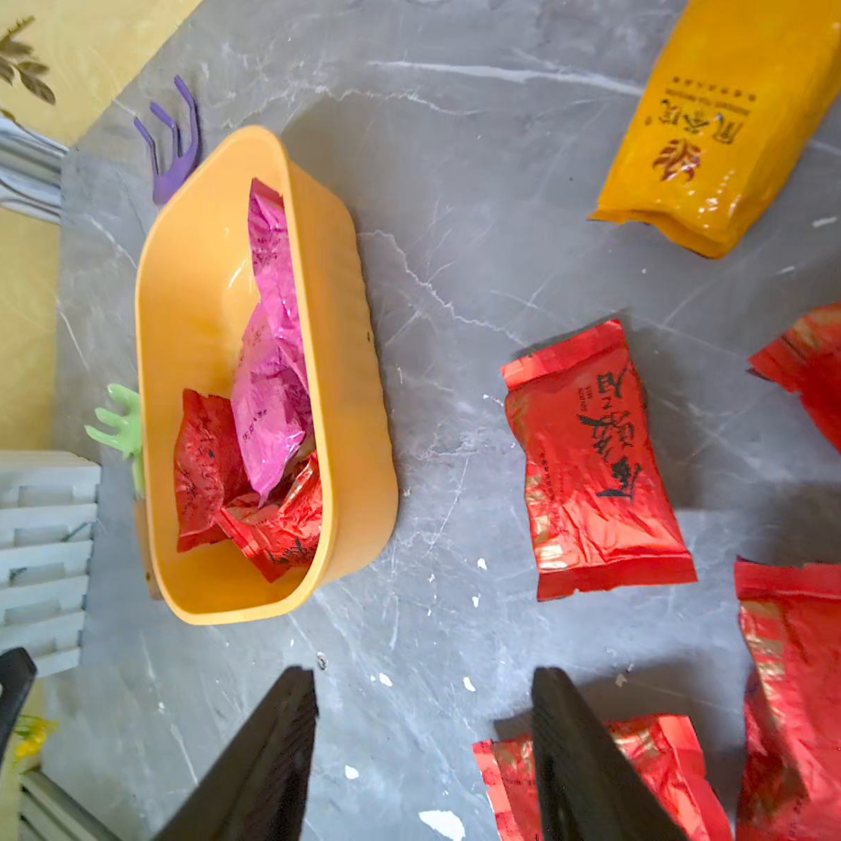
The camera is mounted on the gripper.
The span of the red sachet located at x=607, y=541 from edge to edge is 5 cm.
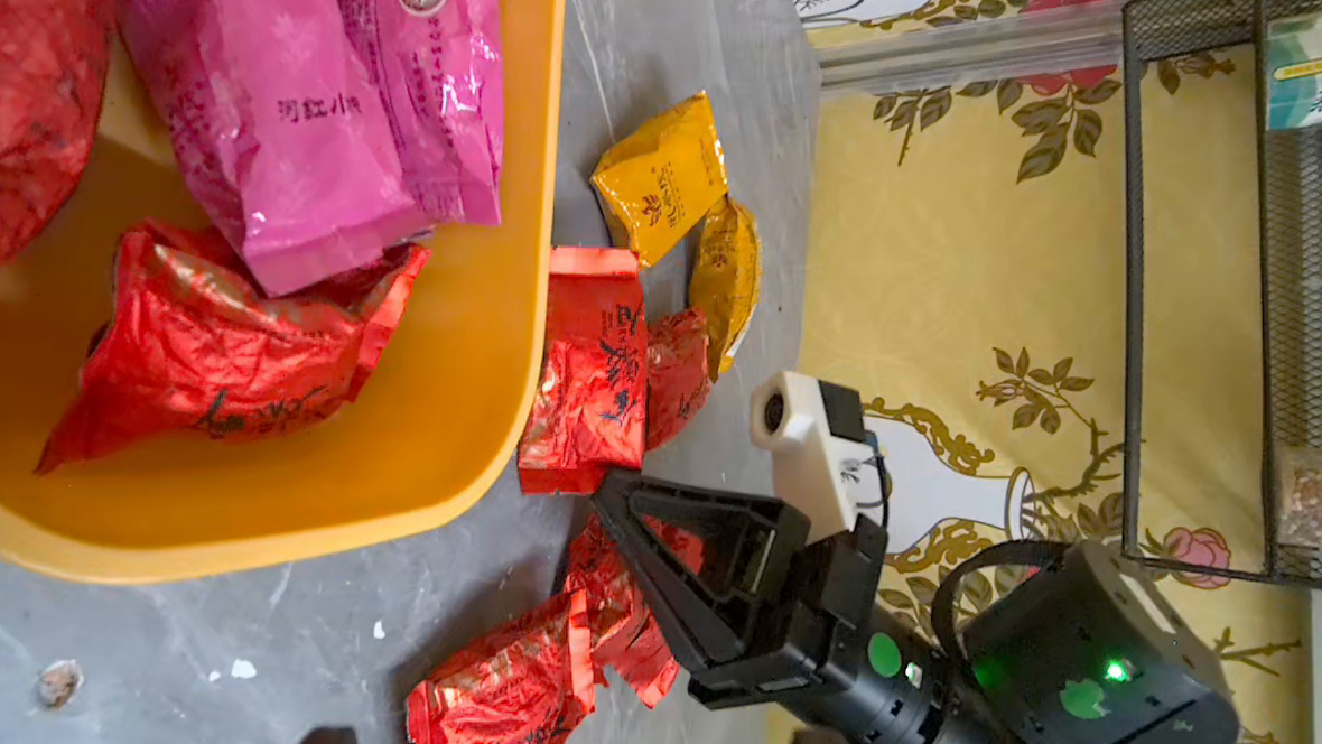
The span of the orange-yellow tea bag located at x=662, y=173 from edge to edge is 6 cm.
